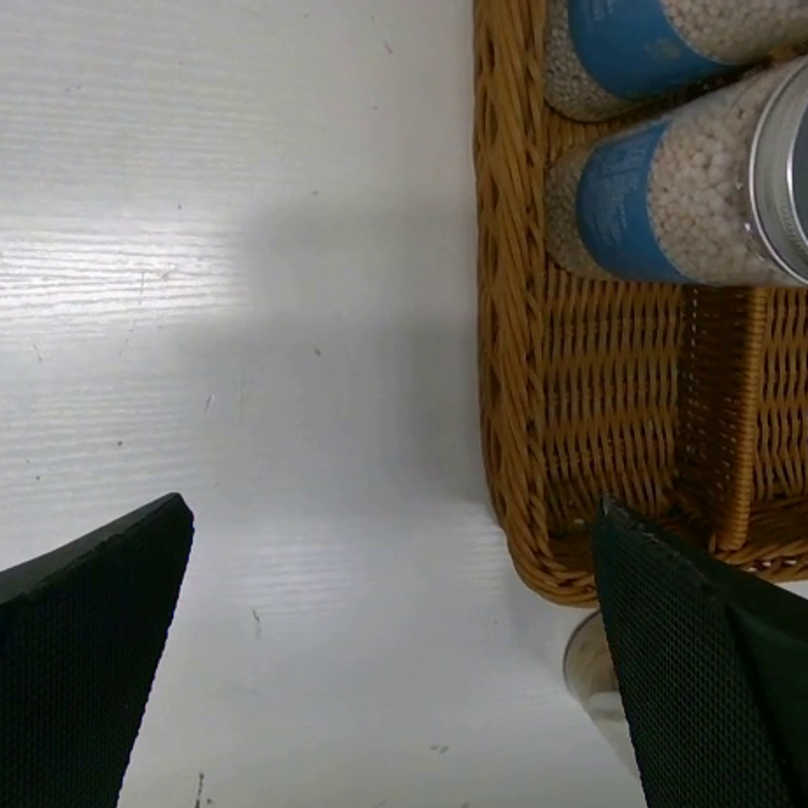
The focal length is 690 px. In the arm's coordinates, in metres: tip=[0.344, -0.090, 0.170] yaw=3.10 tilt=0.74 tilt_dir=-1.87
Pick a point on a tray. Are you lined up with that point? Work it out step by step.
Tray: pixel (789, 425)
Going straight down, the gripper lands at: (320, 403)
Gap right in the picture ≈ 0.235 m
Gap up in the picture ≈ -0.017 m
Picture right, in the arm's axes = (cos(yaw), sin(yaw)) = (cos(3.10), sin(3.10)) = (-0.999, 0.042)
Picture up, in the arm's axes = (-sin(yaw), cos(yaw)) = (-0.042, -0.999)
Move = gap right * picture right + gap up * picture up = 0.235 * (-0.999, 0.042) + (-0.017) * (-0.042, -0.999) = (-0.234, 0.027) m
Target = tip + move = (0.344, -0.090) + (-0.234, 0.027) = (0.110, -0.063) m
Length of the move = sqrt((-0.234)^2 + 0.027^2) = 0.236 m
Lined up (within 0.02 m)? 0.236 >= 0.02, so no
